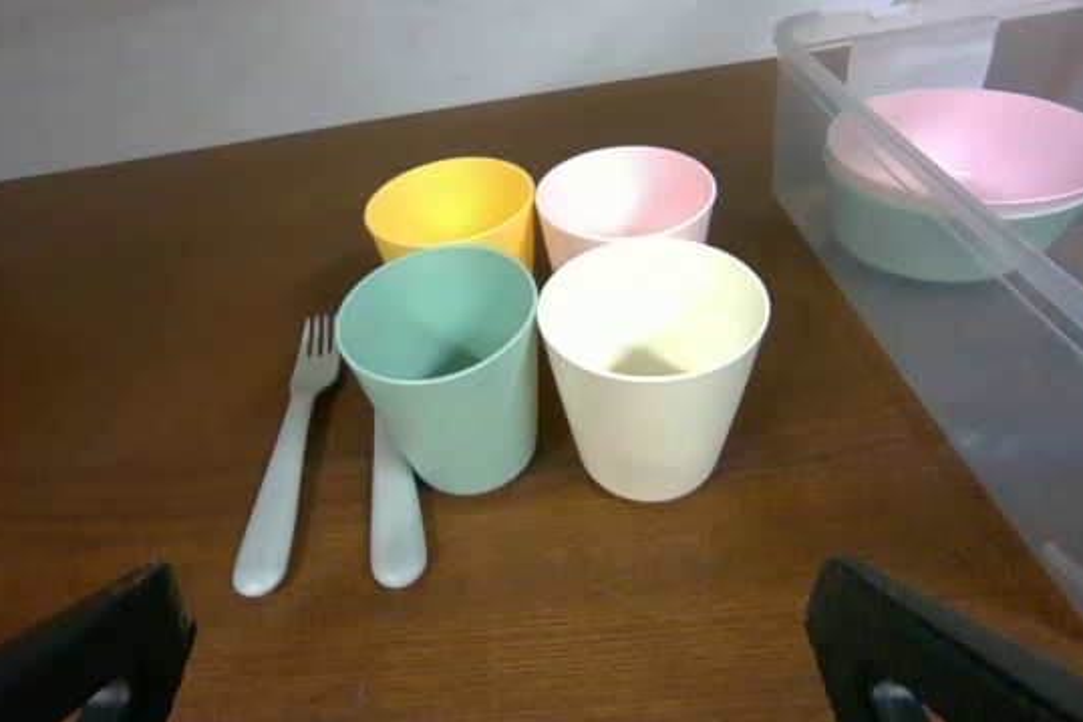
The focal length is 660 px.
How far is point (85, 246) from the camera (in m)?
0.502
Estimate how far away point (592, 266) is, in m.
0.250
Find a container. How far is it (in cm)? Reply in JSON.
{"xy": [1015, 344], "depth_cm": 21.3}
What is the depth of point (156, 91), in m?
0.574
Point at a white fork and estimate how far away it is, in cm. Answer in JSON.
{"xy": [268, 533], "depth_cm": 27.2}
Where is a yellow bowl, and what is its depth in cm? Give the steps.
Position in the image: (459, 200)
Opposite edges: (369, 204), (532, 215)
Size in the image = √((532 − 369)² + (215 − 204)²) = 163 px
Actual size ≈ 7.9 cm
Depth = focal length × actual size / size in the image = 660 × 7.9 / 163 = 32.0 cm
